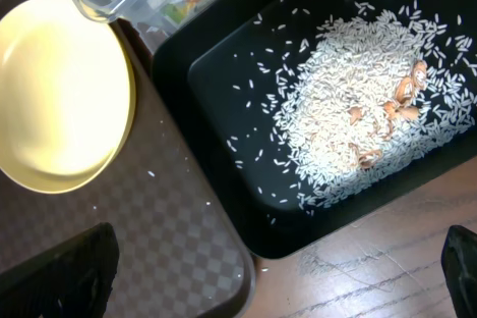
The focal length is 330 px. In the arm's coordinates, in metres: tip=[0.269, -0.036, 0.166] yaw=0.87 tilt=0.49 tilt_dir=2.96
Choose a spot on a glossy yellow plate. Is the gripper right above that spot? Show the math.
Glossy yellow plate: pixel (53, 87)
Going straight down, the gripper lands at: (332, 176)
Gap right in the picture ≈ -0.276 m
Gap up in the picture ≈ 0.079 m
Picture right, in the arm's axes = (cos(yaw), sin(yaw)) = (cos(0.87), sin(0.87)) = (0.645, 0.764)
Picture up, in the arm's axes = (-sin(yaw), cos(yaw)) = (-0.764, 0.645)
Move = gap right × picture right + gap up × picture up = -0.276 × (0.645, 0.764) + 0.079 × (-0.764, 0.645) = (-0.238, -0.160) m
Goal = tip + move = (0.269, -0.036) + (-0.238, -0.160) = (0.031, -0.196) m
Distance to move = √((-0.238)² + (-0.160)²) = 0.287 m
Lined up (within 0.02 m)? 0.287 ≥ 0.02, so no
